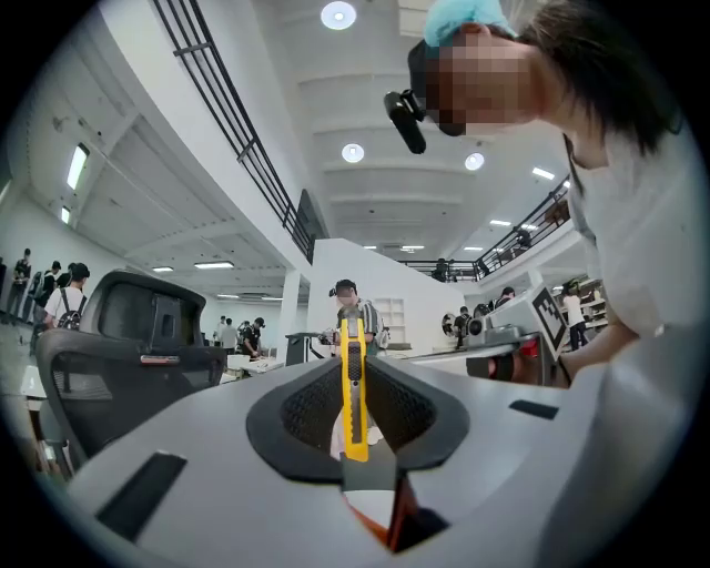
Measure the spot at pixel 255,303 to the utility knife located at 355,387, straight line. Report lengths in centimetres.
Estimated: 537.1 centimetres.

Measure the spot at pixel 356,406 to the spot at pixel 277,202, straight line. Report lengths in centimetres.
Estimated: 336.8 centimetres.

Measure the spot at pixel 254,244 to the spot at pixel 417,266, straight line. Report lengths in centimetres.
Estimated: 515.7 centimetres.

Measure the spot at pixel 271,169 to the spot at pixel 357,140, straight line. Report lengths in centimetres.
Estimated: 240.6 centimetres.

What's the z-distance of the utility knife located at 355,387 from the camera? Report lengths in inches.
3.9 inches from the camera.

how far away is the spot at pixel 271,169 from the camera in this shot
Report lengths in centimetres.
Depth: 242.7 centimetres.

